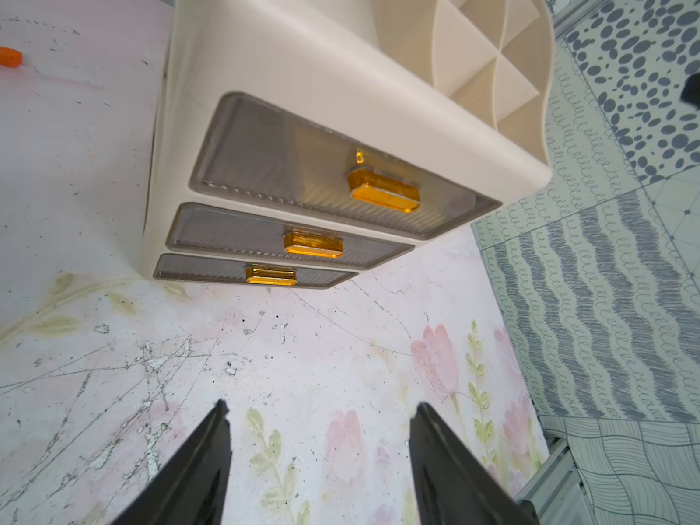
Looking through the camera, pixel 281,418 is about 29.3 cm away.
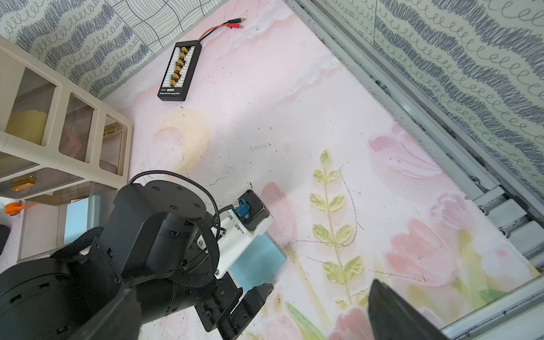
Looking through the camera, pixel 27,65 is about 34.2 cm away.
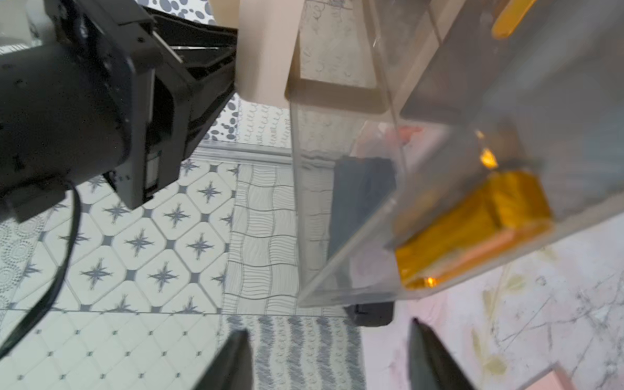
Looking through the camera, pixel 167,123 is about 15.9 cm away.
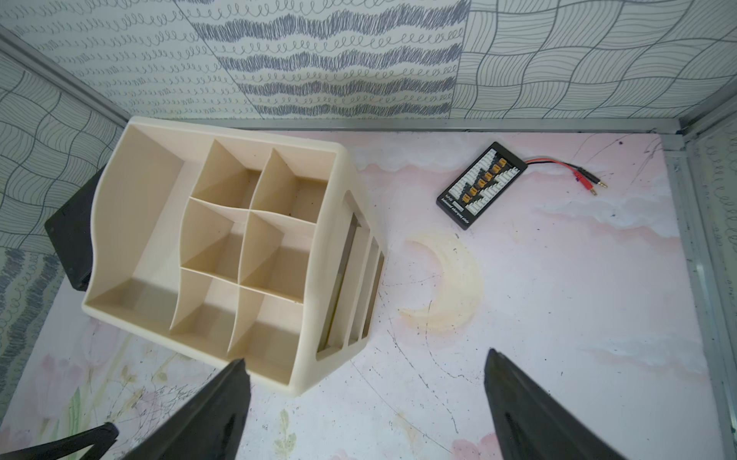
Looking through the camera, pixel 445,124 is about 50.1 cm away.
